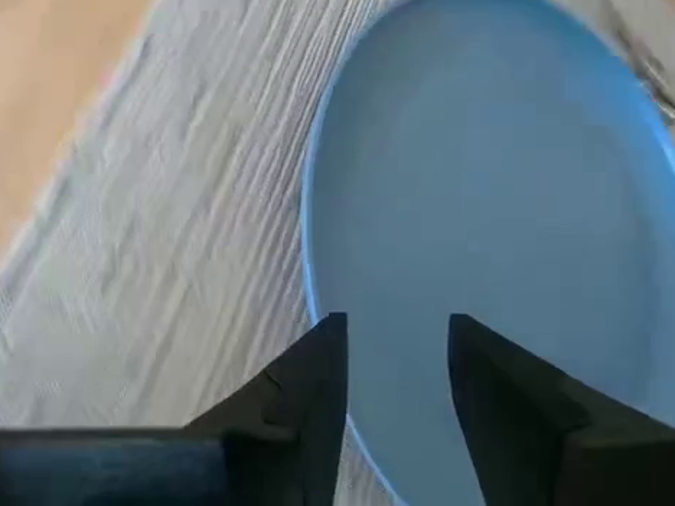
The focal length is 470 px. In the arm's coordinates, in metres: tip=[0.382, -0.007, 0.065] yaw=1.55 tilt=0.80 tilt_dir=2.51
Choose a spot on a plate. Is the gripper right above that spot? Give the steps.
Plate: pixel (501, 209)
Where the gripper would land: (294, 350)
Offset right in the image ≈ 0.099 m
Offset up in the image ≈ 0.068 m
Image right, in the arm's axes = (cos(yaw), sin(yaw)) = (cos(1.55), sin(1.55)) = (0.021, 1.000)
Image up, in the arm's axes = (-sin(yaw), cos(yaw)) = (-1.000, 0.021)
Move = offset right · image right + offset up · image up = 0.099 · (0.021, 1.000) + 0.068 · (-1.000, 0.021) = (-0.066, 0.100) m
Target = tip + move = (0.382, -0.007) + (-0.066, 0.100) = (0.316, 0.093) m
Distance to move = √((-0.066)² + 0.100²) = 0.120 m
Lined up (within 0.02 m)? 0.120 ≥ 0.02, so no
